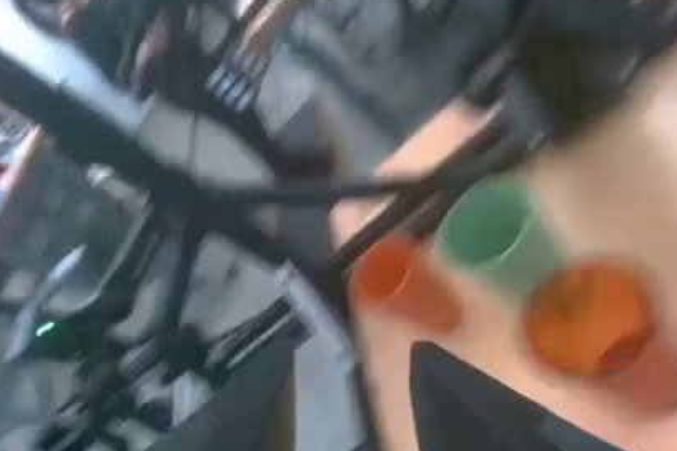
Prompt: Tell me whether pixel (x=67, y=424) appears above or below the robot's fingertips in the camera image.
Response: below

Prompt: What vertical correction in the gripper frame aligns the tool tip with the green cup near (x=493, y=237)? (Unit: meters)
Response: down by 0.080 meters

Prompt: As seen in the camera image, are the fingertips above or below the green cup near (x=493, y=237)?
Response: below

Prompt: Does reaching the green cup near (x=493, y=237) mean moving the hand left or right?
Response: right

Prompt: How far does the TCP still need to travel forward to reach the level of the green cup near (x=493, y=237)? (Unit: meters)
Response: 0.367 meters

